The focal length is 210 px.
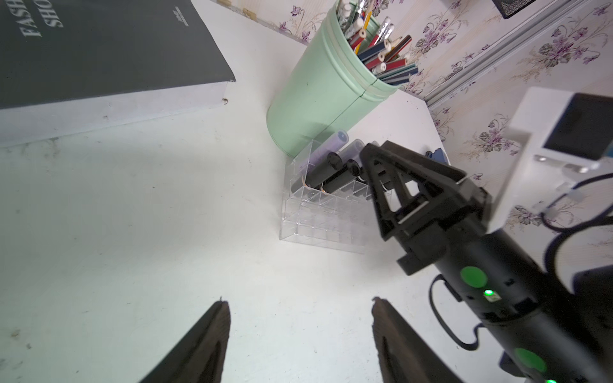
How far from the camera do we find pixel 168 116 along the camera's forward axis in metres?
0.240

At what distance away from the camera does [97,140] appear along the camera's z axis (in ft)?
0.648

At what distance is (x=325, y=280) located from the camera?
278mm

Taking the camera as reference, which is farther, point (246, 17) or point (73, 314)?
point (246, 17)

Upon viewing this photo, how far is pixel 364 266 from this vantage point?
0.322 metres

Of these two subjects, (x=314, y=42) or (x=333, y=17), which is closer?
(x=333, y=17)

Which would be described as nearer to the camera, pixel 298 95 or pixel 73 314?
pixel 73 314

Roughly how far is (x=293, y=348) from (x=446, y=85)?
84.0 centimetres

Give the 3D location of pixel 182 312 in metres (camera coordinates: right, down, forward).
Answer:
(-0.106, 0.102, 0.190)

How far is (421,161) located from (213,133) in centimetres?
23.0

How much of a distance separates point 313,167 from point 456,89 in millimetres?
741

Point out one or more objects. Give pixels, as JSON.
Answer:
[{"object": "organizer", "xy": [318, 215]}]

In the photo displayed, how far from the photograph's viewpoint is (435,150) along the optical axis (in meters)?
0.556

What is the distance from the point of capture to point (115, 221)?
0.185m

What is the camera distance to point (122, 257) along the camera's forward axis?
181 millimetres

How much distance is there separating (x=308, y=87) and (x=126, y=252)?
22.6 cm

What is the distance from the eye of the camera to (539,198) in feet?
0.457

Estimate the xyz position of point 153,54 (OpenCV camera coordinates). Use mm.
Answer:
(-146, -123, 211)
